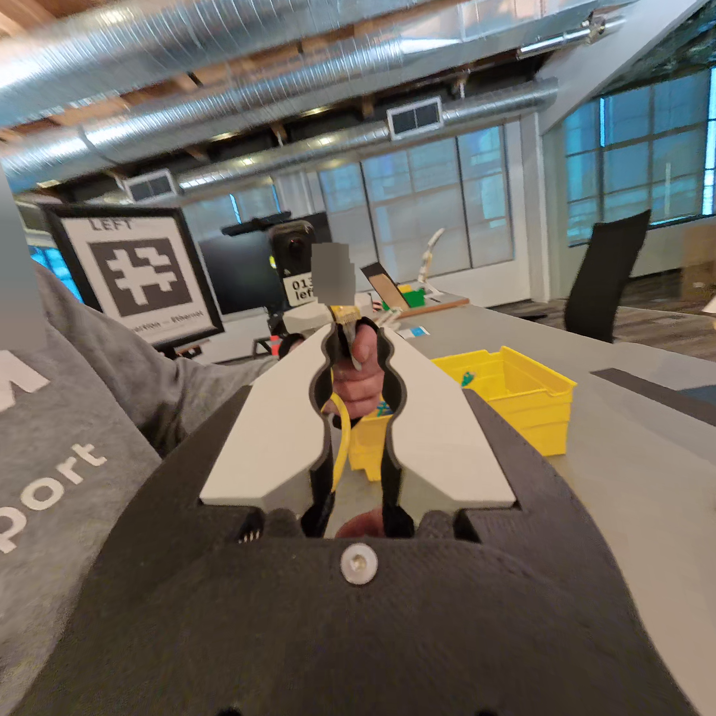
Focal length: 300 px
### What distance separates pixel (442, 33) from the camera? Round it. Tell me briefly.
That's 258 cm.

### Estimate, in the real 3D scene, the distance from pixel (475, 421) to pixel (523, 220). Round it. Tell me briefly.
Looks like 587 cm.

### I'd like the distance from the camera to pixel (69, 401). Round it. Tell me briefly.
29 cm or so.

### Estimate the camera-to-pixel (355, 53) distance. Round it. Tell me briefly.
It's about 262 cm away.

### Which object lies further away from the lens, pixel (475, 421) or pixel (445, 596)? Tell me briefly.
Probably pixel (475, 421).

